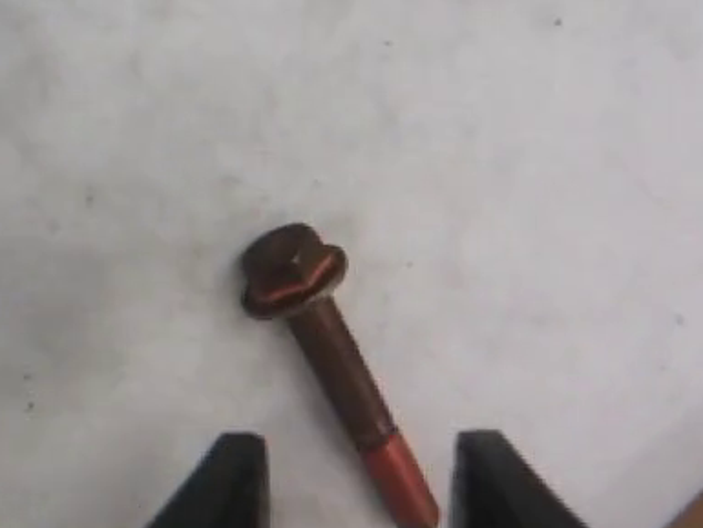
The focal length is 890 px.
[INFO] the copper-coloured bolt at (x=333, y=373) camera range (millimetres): 173
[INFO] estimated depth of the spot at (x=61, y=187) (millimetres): 154
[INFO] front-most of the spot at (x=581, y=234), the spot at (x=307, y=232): spot at (x=307, y=232)
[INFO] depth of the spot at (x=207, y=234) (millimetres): 166
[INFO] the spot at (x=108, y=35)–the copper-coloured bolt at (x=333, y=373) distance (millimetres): 74
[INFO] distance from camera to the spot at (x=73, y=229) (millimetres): 156
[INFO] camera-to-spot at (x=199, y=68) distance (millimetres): 158
